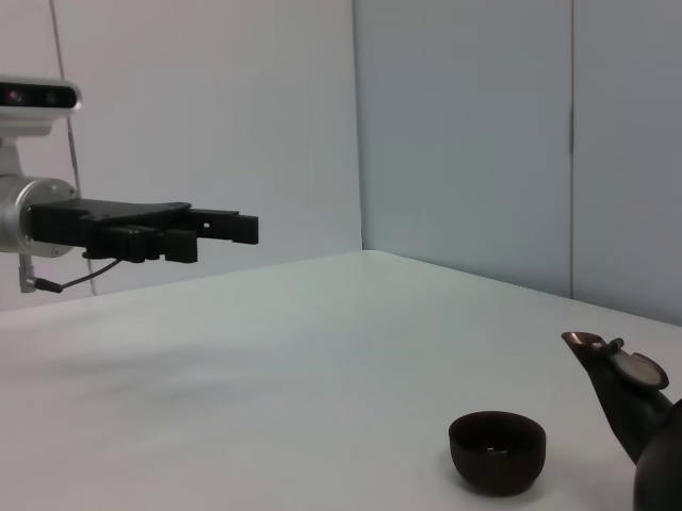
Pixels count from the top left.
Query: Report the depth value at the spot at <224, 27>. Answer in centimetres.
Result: 82.7 centimetres
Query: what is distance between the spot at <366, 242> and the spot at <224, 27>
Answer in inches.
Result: 14.7 inches
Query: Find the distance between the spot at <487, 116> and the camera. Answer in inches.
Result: 29.7 inches
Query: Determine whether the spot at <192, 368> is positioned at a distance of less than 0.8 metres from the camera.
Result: yes
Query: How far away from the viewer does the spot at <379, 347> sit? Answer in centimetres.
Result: 57.4 centimetres
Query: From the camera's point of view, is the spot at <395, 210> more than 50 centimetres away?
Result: yes
